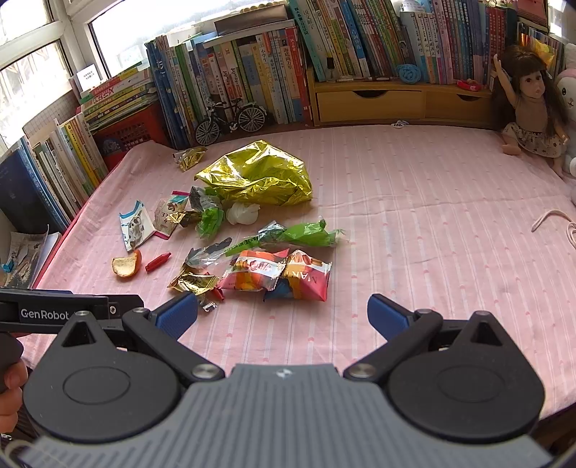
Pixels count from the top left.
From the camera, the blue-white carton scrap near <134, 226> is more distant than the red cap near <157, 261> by 67 millimeters.
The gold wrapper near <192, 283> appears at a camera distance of 296 millimeters.
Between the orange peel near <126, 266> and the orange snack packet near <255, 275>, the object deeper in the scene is the orange peel.
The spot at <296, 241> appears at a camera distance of 308 millimeters.
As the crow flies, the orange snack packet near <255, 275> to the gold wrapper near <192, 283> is 82 millimeters.
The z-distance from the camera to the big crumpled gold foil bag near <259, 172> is 389 millimeters.
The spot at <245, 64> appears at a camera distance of 522 millimeters.
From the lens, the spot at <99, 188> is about 481 millimeters away.
